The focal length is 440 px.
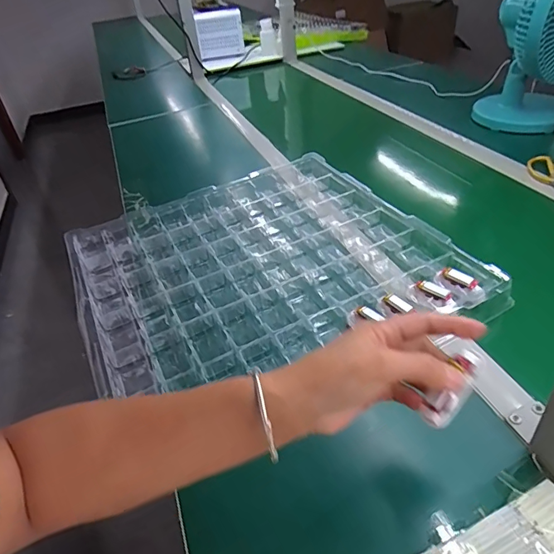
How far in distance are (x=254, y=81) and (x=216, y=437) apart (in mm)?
1579

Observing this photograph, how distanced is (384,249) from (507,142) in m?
0.523

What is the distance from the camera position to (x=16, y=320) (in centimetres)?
171.6

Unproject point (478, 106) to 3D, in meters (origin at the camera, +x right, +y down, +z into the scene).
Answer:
(0.460, -0.389, 0.994)

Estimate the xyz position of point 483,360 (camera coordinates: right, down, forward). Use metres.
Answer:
(0.206, 0.083, 0.433)

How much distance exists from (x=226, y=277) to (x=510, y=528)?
40.9 cm

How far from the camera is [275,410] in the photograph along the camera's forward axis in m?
0.284

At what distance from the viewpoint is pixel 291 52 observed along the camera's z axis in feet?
5.157

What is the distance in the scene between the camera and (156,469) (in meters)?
0.297

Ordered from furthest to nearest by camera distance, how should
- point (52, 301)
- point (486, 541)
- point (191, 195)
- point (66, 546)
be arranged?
point (52, 301) > point (66, 546) > point (191, 195) > point (486, 541)

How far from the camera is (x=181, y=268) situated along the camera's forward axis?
63.6 centimetres

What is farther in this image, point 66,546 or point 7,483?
point 66,546

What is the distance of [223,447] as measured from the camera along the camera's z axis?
0.987 ft

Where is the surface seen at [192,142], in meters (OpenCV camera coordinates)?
(-0.237, -0.379, 1.225)

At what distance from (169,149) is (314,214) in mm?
689

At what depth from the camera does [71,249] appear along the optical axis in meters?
0.663

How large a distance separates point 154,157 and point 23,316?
3.141 feet

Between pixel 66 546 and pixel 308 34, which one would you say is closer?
pixel 66 546

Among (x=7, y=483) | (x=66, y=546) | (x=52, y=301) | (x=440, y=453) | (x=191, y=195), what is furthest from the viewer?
(x=52, y=301)

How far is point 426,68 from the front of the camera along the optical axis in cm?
146.9

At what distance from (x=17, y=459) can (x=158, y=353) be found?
0.781 ft

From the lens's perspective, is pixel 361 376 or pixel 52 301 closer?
pixel 361 376

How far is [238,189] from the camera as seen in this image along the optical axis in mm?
772
